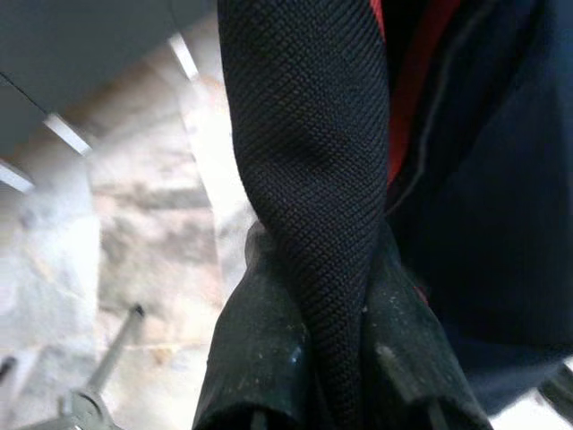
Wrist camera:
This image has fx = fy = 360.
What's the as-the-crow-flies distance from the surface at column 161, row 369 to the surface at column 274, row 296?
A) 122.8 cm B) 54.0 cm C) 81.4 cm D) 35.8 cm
C)

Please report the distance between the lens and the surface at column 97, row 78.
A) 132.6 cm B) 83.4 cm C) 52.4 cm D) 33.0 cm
B)

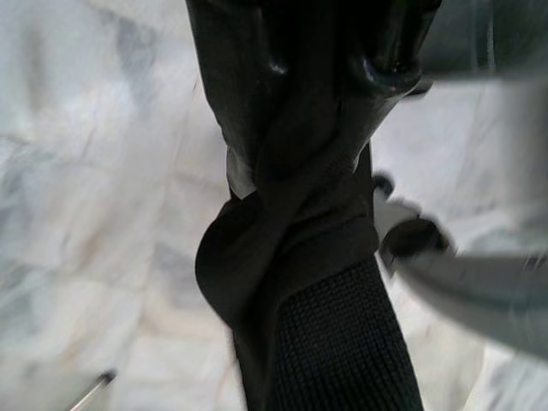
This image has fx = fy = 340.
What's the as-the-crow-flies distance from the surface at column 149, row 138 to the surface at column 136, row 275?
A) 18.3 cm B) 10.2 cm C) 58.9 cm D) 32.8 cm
D)

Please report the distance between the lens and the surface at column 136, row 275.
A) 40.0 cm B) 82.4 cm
B)

